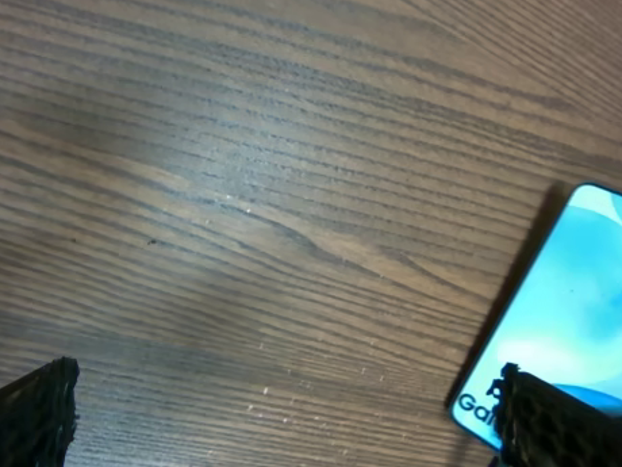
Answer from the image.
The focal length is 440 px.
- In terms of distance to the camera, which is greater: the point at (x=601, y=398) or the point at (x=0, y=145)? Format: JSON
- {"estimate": "point at (x=601, y=398)"}
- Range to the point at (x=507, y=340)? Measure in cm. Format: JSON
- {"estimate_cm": 25.3}
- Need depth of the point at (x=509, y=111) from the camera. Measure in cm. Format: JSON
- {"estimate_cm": 25.6}
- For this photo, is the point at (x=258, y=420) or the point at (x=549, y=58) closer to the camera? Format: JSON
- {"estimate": "point at (x=258, y=420)"}
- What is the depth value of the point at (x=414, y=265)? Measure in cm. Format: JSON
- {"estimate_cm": 23.9}
